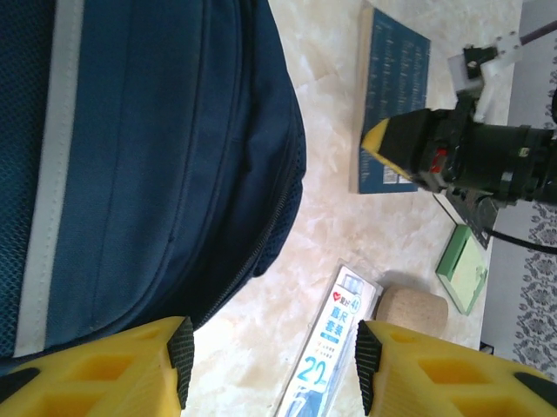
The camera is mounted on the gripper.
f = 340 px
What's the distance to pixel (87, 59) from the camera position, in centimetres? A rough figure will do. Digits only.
14

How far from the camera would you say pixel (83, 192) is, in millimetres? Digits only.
149

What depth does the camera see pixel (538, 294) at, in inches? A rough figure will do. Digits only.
26

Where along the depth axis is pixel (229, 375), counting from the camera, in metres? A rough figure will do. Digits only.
0.30

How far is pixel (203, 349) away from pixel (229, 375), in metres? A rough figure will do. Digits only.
0.04

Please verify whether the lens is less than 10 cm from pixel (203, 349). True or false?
false

